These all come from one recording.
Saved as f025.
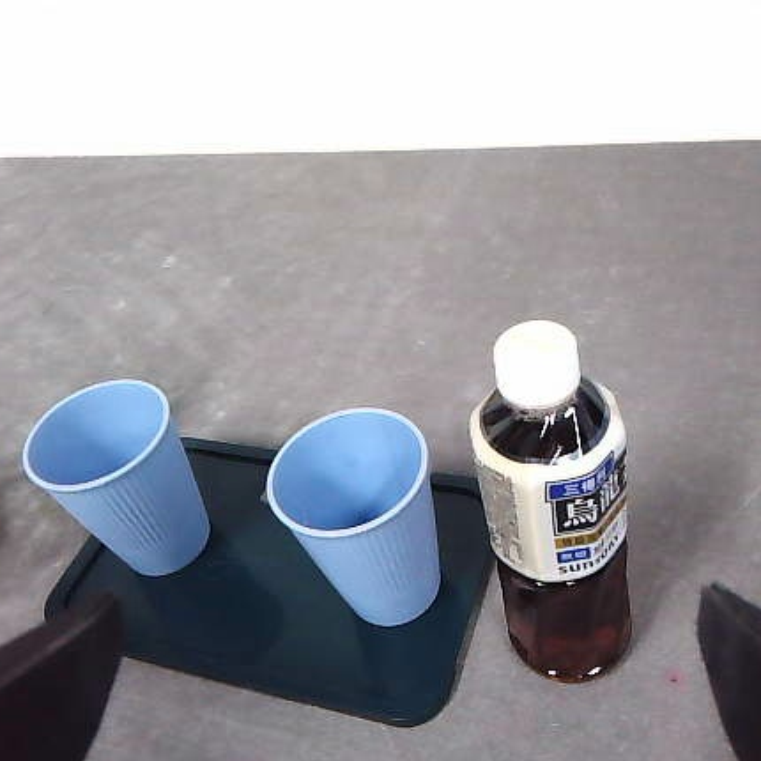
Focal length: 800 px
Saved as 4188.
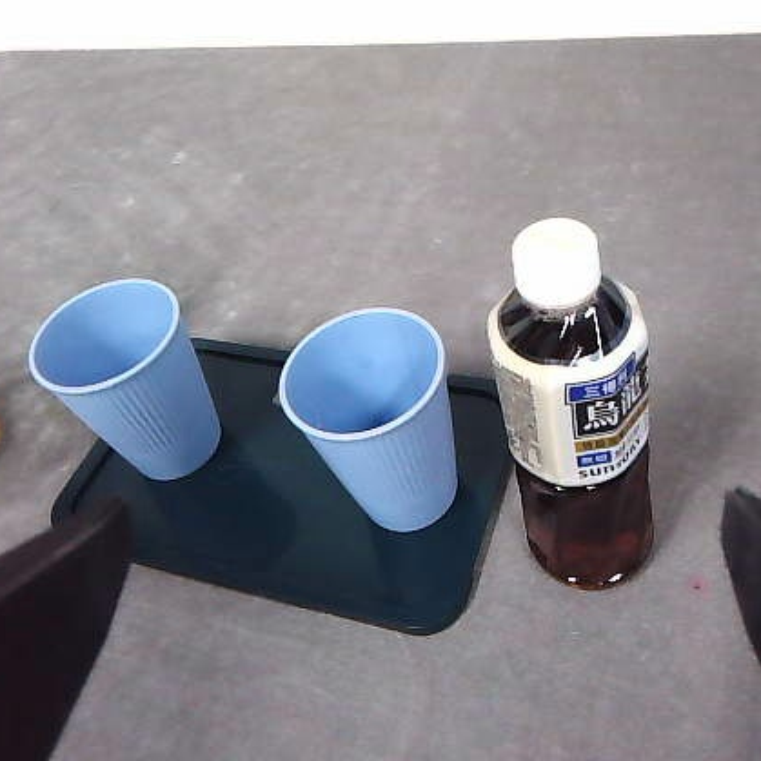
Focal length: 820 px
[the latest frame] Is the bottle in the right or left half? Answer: right
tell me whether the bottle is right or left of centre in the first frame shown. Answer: right
